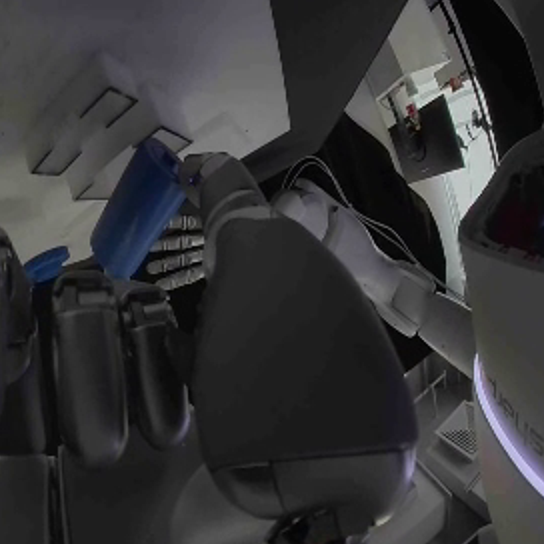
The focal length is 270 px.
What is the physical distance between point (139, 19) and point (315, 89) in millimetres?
206

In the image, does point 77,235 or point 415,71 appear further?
point 415,71

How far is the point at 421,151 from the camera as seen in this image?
4.980 feet

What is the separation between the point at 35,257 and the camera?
214mm

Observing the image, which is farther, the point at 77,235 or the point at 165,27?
the point at 77,235

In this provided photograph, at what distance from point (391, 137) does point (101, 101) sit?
175.5cm

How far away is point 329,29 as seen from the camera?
5.74 inches

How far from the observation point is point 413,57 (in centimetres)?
127.3

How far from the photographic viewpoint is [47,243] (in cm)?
20.0

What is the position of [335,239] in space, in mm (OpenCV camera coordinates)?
(119, -48, 507)

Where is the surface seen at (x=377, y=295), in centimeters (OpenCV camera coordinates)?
(22.9, 4.0, 57.7)

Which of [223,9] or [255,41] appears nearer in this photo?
[223,9]

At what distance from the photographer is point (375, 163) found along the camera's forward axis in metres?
1.401

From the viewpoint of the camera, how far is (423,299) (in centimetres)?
56.1

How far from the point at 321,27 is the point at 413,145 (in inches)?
67.93

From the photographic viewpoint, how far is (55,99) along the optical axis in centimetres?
6.9

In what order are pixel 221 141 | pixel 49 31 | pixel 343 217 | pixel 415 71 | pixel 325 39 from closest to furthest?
pixel 49 31
pixel 325 39
pixel 221 141
pixel 343 217
pixel 415 71

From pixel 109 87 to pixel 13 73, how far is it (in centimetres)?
3.6

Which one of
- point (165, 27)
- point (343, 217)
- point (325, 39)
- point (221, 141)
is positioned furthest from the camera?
point (343, 217)

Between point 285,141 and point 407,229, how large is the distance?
48.82 inches

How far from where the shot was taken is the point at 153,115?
10.4 centimetres

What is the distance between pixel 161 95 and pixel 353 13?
0.127 m

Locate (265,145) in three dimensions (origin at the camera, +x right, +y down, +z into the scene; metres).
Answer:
(-0.005, -0.136, 0.350)
